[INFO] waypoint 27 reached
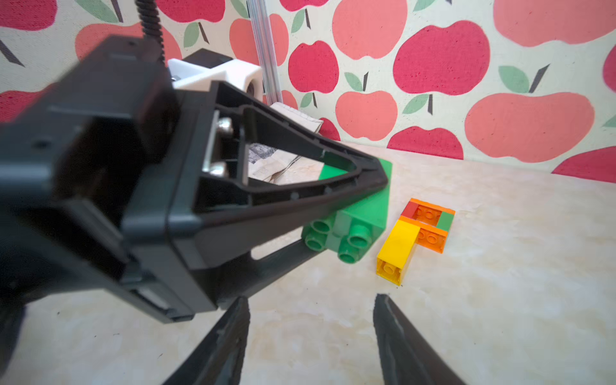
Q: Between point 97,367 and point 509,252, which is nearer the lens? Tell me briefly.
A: Point 97,367 is closer.
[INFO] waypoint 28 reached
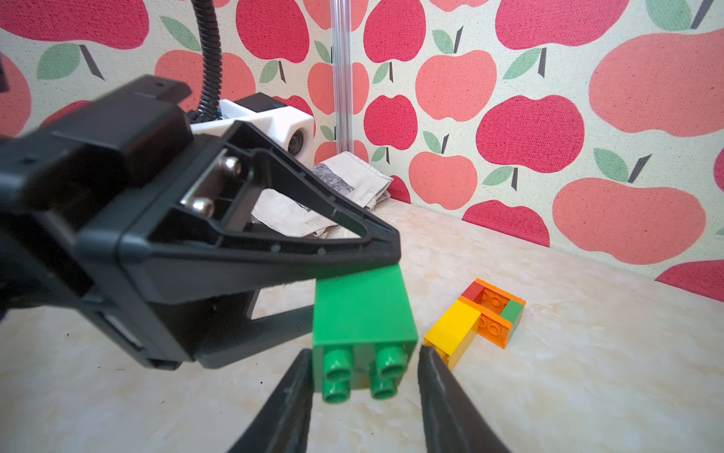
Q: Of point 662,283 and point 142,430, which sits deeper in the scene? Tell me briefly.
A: I think point 662,283.
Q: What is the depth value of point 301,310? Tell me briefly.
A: I'd estimate 0.121 metres.
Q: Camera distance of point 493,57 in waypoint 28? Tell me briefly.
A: Point 493,57 in waypoint 28 sits about 0.495 metres away.
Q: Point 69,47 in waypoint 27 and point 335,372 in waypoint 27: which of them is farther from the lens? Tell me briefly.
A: I'd go with point 69,47 in waypoint 27.
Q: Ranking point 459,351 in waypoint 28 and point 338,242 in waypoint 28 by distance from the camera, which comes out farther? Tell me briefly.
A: Point 459,351 in waypoint 28 is further.
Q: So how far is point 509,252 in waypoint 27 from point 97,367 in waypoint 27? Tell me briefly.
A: Close to 0.518 metres.
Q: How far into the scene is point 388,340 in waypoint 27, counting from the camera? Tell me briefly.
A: Depth: 0.087 metres.
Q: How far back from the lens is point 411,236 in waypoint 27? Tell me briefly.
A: That's 0.293 metres.
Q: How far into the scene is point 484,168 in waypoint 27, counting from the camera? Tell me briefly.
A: About 0.464 metres.
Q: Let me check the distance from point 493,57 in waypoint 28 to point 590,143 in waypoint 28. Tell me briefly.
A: The distance is about 0.229 metres.
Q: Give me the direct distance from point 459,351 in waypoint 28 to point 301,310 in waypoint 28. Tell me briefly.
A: I get 0.227 metres.
